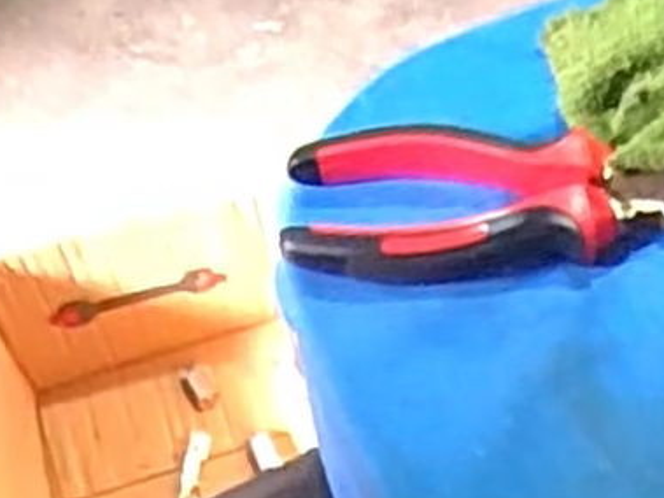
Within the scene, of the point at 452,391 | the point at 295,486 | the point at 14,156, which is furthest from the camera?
the point at 14,156

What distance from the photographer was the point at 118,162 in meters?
1.37

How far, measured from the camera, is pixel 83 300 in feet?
3.55

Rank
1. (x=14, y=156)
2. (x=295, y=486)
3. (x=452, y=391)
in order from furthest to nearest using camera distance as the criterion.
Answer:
(x=14, y=156), (x=295, y=486), (x=452, y=391)

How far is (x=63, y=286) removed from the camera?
1.06 m

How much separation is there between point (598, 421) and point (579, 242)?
6.1cm

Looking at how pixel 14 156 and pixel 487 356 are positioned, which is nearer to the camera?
pixel 487 356

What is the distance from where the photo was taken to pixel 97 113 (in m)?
1.37

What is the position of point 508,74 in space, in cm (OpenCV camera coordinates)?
(6.2, -6.1, 44.2)

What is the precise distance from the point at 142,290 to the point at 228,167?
28.8 cm

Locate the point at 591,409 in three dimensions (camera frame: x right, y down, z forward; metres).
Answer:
(0.075, 0.047, 0.361)

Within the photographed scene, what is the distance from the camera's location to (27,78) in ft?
4.61

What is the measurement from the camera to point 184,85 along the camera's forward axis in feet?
4.56

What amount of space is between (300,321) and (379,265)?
3.1cm

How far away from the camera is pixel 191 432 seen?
3.620ft

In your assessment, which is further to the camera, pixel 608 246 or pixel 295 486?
pixel 295 486

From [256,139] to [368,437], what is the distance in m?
0.99

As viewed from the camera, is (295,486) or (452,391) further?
(295,486)

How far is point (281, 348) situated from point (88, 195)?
33.6 cm

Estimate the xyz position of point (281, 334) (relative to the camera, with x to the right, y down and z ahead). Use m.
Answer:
(-0.045, 0.077, 1.146)

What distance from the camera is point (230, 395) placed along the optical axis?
116.6 cm

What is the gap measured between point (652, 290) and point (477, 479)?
8.7cm

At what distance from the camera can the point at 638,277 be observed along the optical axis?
15.36 inches
